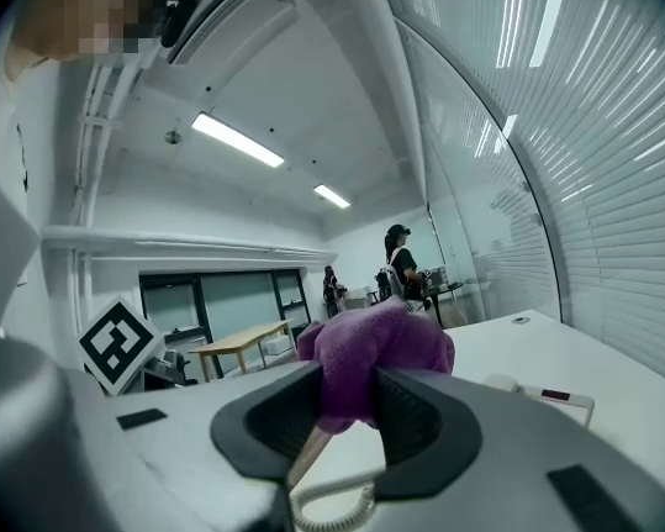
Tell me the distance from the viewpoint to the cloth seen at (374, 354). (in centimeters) about 9.6 cm
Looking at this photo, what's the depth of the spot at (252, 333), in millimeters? about 2351 mm
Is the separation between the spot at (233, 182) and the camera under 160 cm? no
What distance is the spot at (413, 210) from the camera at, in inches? about 168.1 in
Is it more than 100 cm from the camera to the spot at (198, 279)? yes
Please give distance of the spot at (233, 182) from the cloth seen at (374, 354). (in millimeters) about 3872 mm
